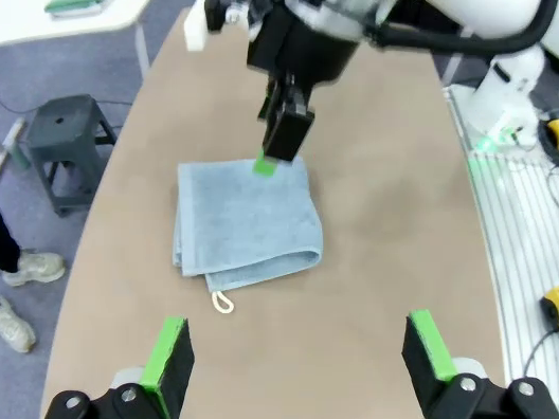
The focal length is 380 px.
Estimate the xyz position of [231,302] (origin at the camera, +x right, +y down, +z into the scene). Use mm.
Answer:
(-61, 115, 467)

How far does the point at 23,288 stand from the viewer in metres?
1.342

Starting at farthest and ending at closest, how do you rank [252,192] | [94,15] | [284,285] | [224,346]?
[94,15]
[252,192]
[284,285]
[224,346]

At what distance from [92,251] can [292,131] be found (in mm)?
343

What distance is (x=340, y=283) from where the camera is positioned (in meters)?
0.488

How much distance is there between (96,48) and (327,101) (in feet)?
7.273

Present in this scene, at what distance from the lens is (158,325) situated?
44.5 centimetres

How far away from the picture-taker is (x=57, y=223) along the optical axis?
4.970ft

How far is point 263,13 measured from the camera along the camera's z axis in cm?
28.9

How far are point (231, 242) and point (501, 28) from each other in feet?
1.331

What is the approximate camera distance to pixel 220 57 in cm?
73.9

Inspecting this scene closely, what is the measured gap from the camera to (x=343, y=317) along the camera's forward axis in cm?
46.2

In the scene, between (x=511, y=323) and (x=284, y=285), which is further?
(x=511, y=323)

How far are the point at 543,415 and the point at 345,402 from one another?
373 millimetres

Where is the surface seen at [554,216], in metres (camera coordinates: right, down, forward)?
(0.644, 0.013, 0.742)

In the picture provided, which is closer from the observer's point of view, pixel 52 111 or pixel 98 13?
pixel 98 13

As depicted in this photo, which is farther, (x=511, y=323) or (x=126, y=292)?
(x=511, y=323)

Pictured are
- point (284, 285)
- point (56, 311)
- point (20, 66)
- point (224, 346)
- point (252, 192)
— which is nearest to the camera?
point (224, 346)

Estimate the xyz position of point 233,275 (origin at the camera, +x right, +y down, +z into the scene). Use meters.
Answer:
(-0.059, 0.084, 0.485)

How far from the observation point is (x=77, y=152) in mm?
1272

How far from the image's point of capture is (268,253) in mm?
501

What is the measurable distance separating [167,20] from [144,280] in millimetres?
2493

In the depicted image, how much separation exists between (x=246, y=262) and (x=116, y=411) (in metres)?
0.401
